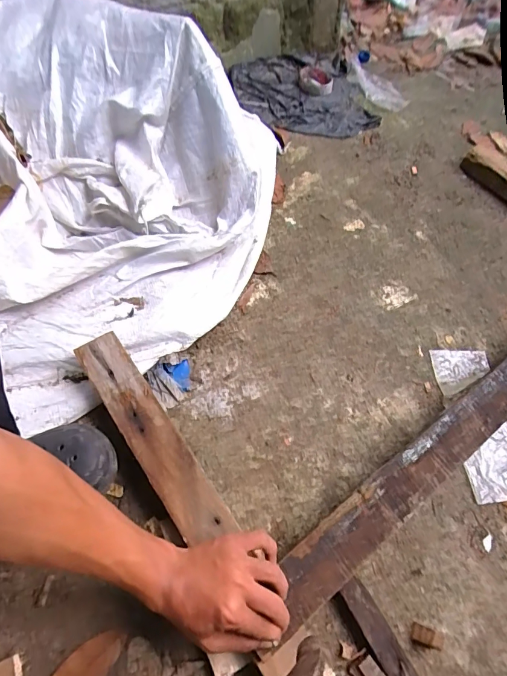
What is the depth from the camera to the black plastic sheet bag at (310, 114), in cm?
100.2
